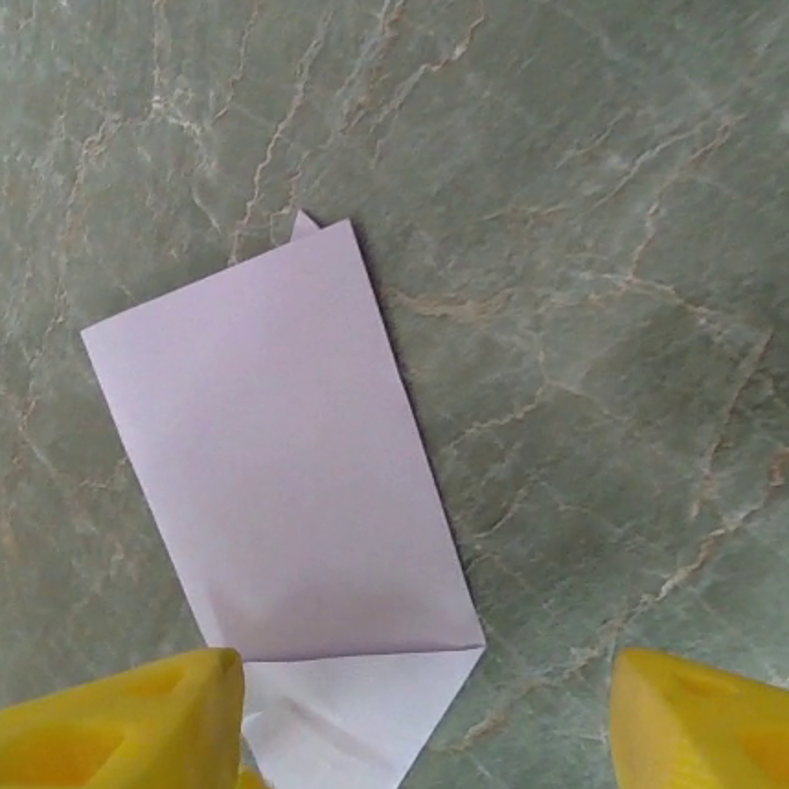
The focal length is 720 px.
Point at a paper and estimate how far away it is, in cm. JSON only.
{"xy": [254, 387], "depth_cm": 18.4}
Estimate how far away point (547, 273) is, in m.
0.131
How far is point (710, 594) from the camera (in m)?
0.131
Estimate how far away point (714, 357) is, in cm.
11.9
